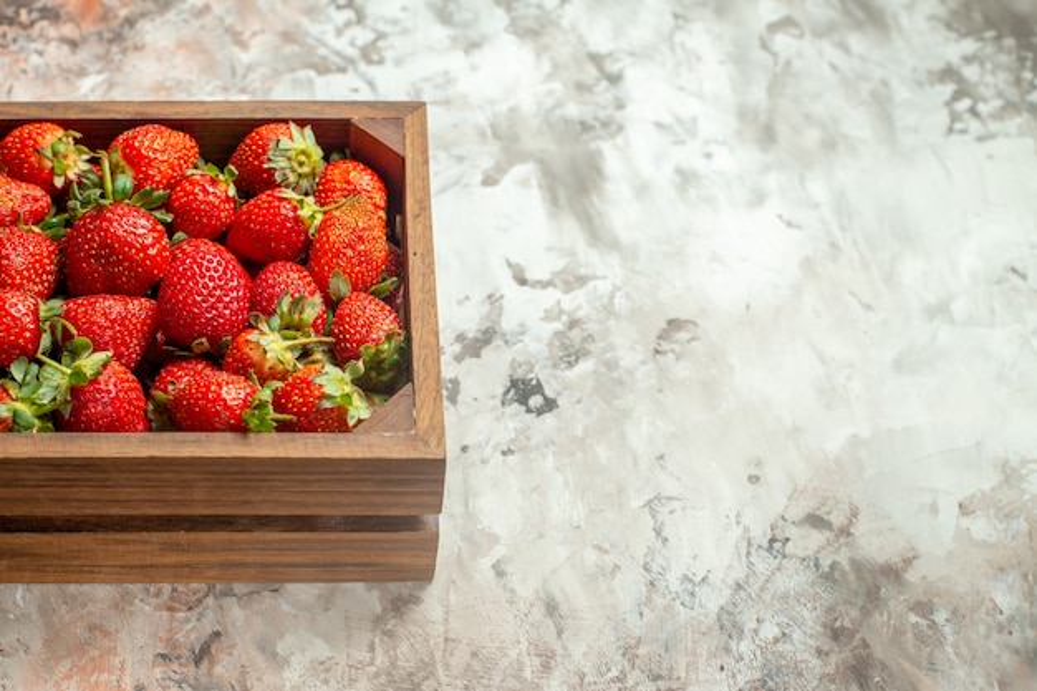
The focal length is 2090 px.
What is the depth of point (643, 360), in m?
0.893
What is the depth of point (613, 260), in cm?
93.4
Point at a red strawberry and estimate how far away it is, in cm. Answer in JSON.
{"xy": [202, 295], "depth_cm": 74.2}
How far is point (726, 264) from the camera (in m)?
0.939
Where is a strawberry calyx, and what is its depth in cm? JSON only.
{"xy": [113, 191], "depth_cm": 77.1}
